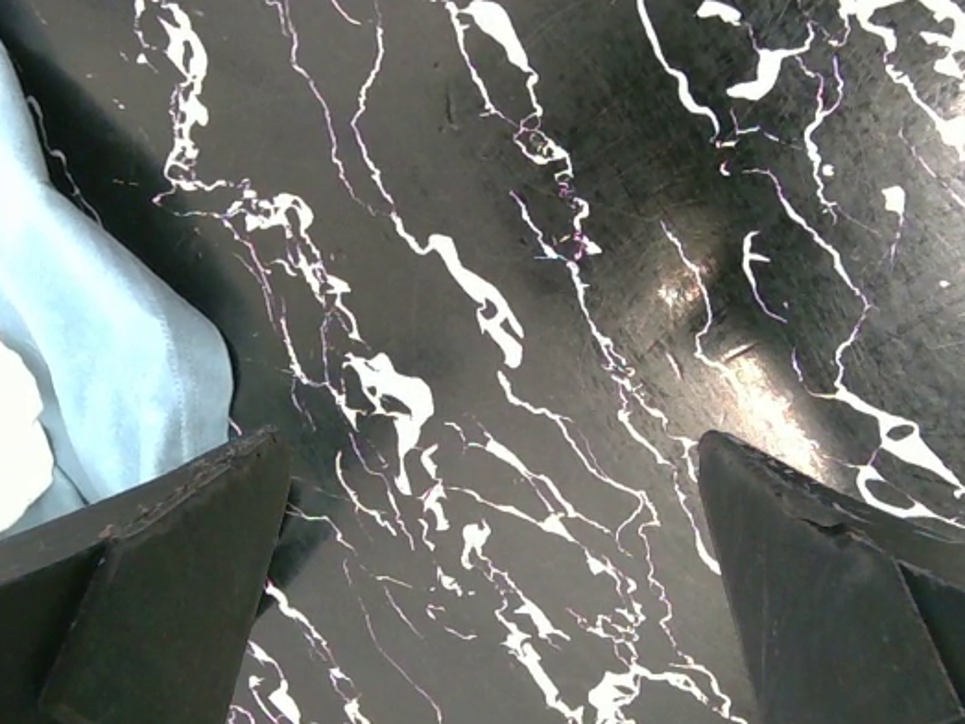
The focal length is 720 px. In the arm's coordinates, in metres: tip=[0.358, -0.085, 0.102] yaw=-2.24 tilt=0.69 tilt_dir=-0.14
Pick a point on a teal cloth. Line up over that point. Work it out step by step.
Teal cloth: at (128, 366)
Spot straight below the gripper: (607, 342)
Offset right in the image ≈ -0.193 m
Offset up in the image ≈ -0.028 m
Image right, in the arm's axes = (cos(yaw), sin(yaw)) = (cos(-2.24), sin(-2.24)) = (-0.620, -0.784)
Image up, in the arm's axes = (-sin(yaw), cos(yaw)) = (0.784, -0.620)
Move = offset right × image right + offset up × image up = -0.193 × (-0.620, -0.784) + (-0.028) × (0.784, -0.620) = (0.098, 0.169) m
New position = tip + move = (0.358, -0.085) + (0.098, 0.169) = (0.456, 0.084) m
Distance to move = √(0.098² + 0.169²) = 0.195 m
Lined up before the move (within 0.02 m)? 0.195 ≥ 0.02, so no
